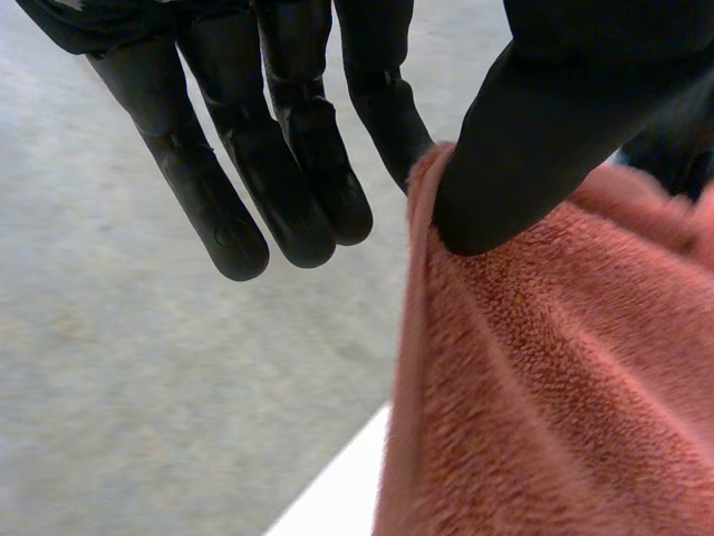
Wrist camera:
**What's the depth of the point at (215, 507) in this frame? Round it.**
24 inches

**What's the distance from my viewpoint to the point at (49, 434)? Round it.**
22 inches

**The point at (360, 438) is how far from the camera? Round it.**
27 inches

